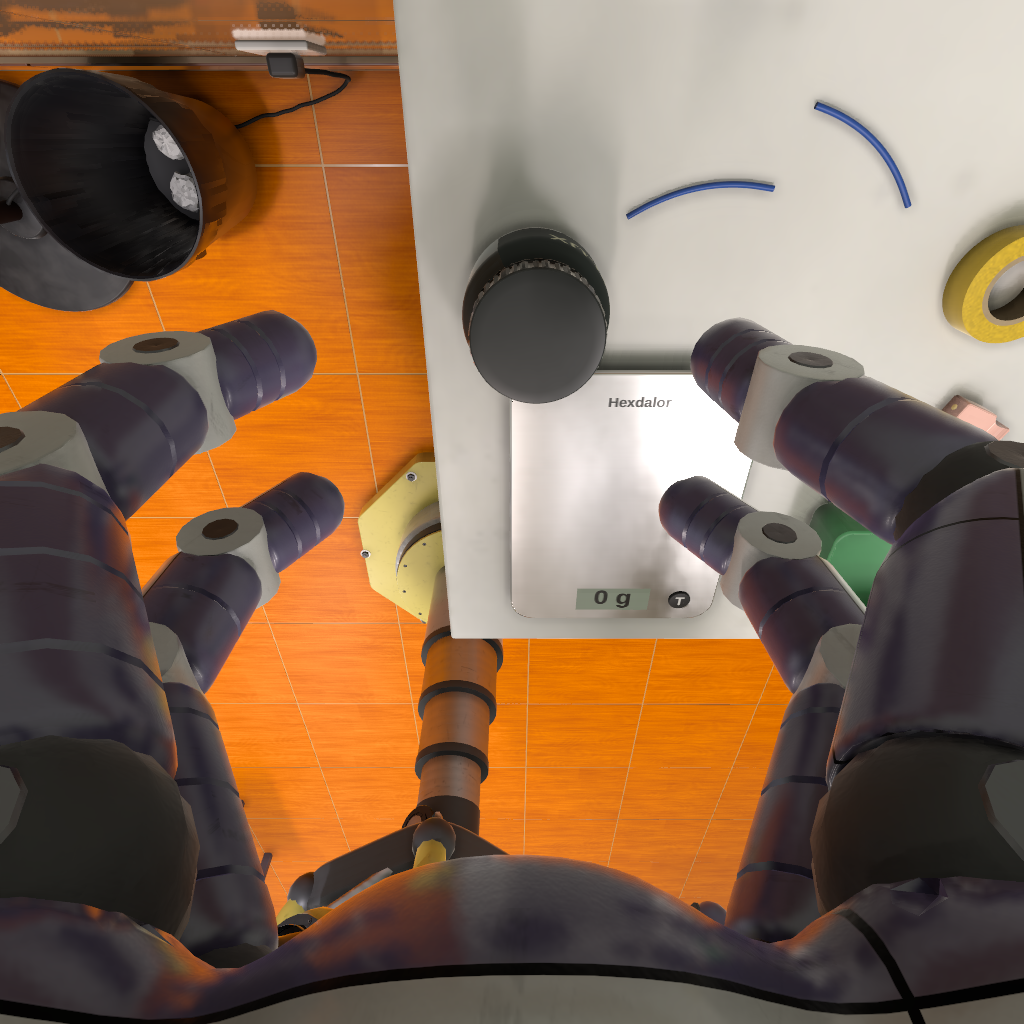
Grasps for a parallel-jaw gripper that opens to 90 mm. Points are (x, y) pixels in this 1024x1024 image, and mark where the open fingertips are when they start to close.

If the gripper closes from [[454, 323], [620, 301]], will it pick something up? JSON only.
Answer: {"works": true}

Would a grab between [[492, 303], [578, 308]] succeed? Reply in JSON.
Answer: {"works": false, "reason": "too_narrow"}

